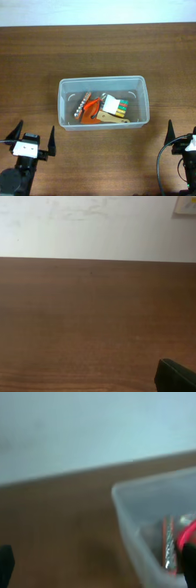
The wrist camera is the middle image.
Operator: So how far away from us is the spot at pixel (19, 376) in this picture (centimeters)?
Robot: 27.1
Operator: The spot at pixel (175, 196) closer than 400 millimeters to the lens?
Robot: No.
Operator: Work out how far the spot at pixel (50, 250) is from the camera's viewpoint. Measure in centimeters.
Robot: 61.0
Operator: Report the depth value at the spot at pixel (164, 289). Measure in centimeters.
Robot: 54.3
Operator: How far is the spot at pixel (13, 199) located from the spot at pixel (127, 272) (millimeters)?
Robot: 361
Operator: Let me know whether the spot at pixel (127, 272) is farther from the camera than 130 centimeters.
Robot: No.
